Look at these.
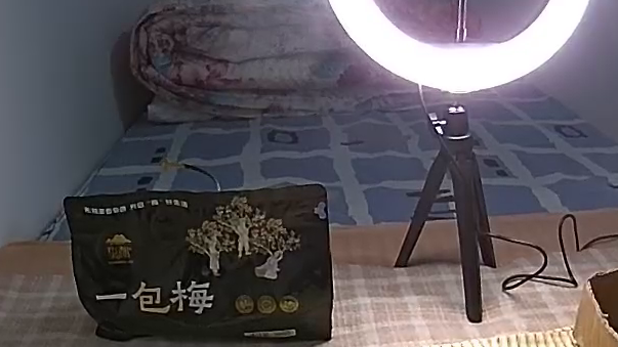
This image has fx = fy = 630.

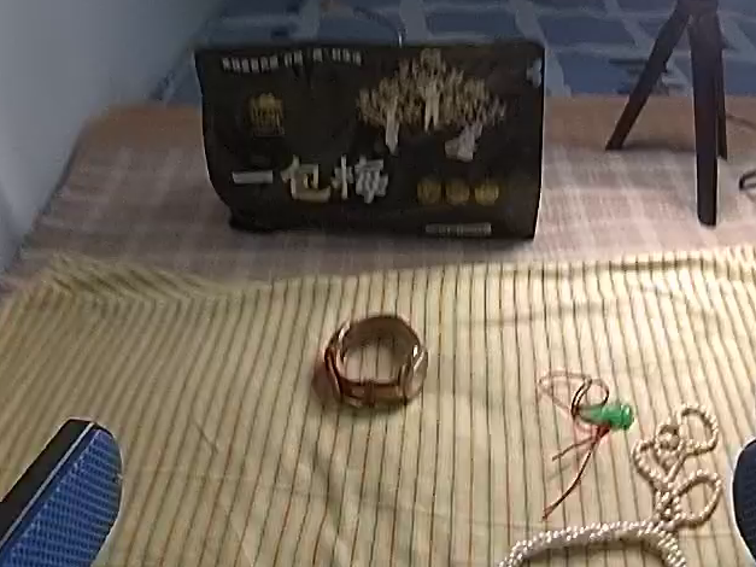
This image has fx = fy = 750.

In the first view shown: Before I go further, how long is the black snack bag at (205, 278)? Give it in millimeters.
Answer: 239 mm.
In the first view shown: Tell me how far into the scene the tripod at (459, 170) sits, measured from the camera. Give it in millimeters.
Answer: 595 mm.
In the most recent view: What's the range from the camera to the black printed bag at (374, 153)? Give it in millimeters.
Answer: 513 mm.
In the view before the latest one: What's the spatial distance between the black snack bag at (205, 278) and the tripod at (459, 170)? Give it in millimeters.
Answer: 261 mm.
